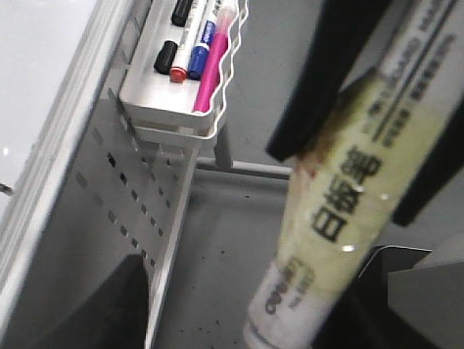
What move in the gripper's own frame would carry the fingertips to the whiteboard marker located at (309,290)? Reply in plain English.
From the current fingertip position, the whiteboard marker located at (309,290) is reached by moving 0.019 m right, 0.001 m up and 0.001 m back.
